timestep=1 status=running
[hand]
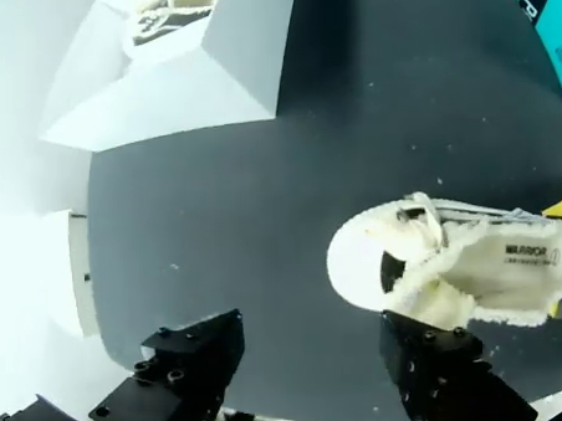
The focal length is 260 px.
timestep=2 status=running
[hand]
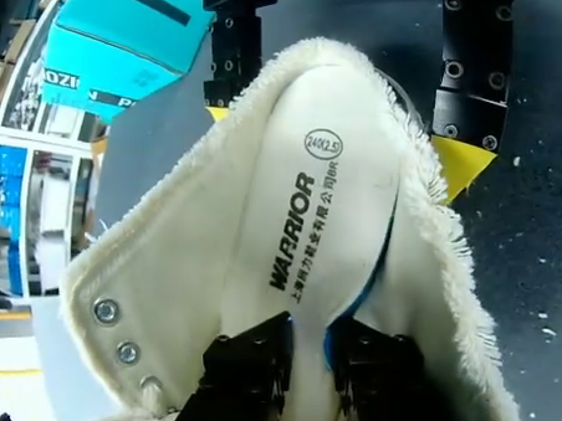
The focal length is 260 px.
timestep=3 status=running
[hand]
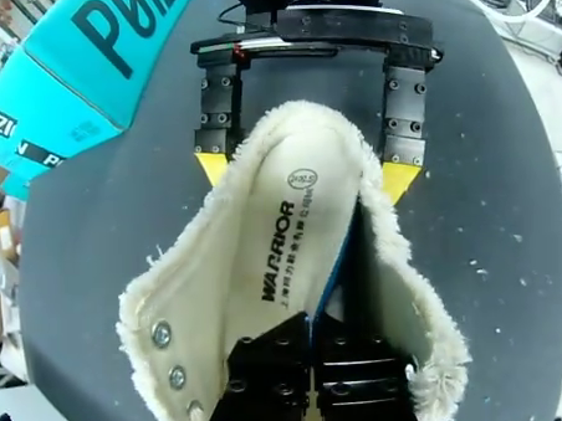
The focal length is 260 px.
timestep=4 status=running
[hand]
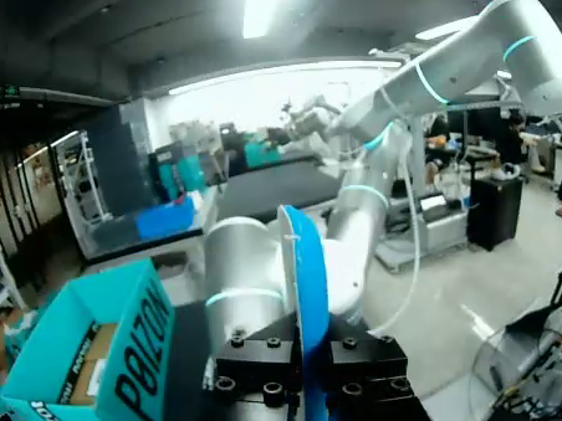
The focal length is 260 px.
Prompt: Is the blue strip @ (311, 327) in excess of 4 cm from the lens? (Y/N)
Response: Y

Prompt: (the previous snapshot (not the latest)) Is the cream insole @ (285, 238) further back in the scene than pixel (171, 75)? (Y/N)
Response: N

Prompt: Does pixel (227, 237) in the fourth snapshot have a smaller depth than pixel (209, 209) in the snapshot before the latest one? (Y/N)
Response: N

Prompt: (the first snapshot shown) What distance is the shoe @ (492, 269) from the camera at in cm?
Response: 17.6 cm

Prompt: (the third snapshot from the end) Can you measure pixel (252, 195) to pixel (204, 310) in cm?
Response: 5.3 cm

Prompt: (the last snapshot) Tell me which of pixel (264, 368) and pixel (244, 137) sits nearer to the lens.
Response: Pixel (264, 368)

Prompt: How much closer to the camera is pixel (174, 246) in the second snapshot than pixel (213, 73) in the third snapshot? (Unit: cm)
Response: 3.8 cm

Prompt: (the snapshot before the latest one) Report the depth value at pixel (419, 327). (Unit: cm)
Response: 6.5 cm

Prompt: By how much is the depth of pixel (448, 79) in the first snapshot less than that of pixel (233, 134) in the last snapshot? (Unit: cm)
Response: 567.9 cm

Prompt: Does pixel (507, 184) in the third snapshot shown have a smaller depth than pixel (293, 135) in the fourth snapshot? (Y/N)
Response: Y

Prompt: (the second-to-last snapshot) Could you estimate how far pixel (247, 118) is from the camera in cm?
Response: 19.1 cm

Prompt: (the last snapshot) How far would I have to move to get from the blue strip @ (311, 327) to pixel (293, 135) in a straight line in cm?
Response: 136.6 cm

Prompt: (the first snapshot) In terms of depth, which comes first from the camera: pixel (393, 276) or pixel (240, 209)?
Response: Pixel (393, 276)

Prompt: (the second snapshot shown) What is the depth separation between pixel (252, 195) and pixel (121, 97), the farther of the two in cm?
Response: 17.7 cm

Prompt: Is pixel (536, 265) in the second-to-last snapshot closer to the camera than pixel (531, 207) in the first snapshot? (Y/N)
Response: Y

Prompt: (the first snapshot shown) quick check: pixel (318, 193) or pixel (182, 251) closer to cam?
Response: Pixel (318, 193)

